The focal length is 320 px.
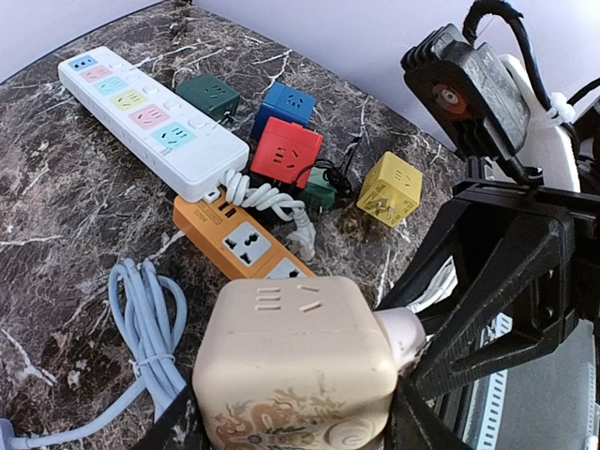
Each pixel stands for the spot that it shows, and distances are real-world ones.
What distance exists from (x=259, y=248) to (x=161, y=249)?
3.66 inches

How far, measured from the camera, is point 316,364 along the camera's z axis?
0.250 ft

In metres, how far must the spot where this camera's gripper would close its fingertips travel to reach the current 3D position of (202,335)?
0.191

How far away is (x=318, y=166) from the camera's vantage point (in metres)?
0.344

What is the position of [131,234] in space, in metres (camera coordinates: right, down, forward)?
(-0.153, 0.008, 0.281)

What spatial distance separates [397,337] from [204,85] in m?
0.335

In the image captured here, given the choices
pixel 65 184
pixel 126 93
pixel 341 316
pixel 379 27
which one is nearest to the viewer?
pixel 341 316

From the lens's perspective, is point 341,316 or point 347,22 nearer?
point 341,316

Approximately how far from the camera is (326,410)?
7.6 centimetres

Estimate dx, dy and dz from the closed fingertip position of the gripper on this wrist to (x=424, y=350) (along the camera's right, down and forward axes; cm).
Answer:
(4.4, -1.0, 1.0)

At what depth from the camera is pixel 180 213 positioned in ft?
0.917

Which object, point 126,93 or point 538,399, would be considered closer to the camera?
point 126,93

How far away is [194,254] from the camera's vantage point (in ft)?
0.968

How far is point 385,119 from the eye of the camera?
53.8 centimetres

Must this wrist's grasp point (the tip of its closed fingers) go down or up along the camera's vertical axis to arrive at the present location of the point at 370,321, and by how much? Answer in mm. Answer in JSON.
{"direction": "up", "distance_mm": 26}

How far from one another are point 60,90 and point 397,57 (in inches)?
23.11

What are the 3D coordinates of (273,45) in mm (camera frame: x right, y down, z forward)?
(-35, -342, 544)

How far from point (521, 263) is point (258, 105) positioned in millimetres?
410

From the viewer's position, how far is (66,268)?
0.790 ft

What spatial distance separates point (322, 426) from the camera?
78mm

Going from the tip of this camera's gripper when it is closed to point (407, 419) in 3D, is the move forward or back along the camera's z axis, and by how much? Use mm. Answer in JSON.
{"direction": "back", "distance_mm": 22}

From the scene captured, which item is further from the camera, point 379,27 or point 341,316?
point 379,27

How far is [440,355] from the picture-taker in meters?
0.096

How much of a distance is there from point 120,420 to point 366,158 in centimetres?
43.6

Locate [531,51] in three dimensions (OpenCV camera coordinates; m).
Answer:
(0.084, -0.061, 0.079)

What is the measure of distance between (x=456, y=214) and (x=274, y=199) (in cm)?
17.8

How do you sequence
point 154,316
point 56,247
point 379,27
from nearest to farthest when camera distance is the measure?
point 154,316, point 56,247, point 379,27
